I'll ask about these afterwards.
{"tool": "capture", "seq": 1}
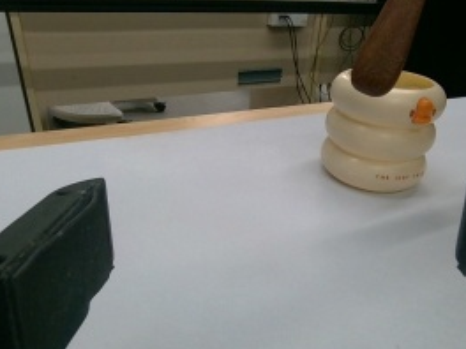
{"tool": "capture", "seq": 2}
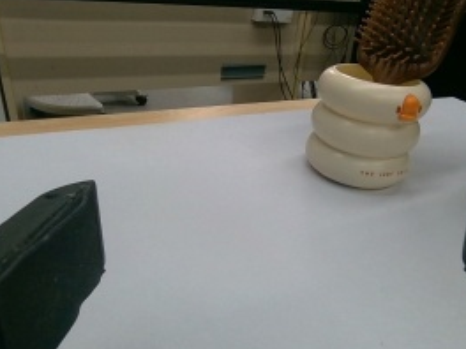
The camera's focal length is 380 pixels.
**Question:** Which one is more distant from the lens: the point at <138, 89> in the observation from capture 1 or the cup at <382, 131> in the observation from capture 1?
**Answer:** The point at <138, 89> in the observation from capture 1

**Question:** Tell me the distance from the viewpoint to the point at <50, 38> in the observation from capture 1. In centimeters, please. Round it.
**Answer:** 127 cm

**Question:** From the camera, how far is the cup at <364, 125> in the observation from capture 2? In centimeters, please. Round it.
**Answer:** 33 cm

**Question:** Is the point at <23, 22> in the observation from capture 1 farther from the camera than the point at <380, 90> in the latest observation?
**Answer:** Yes

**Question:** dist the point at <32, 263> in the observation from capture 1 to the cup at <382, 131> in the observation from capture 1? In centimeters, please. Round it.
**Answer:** 31 cm

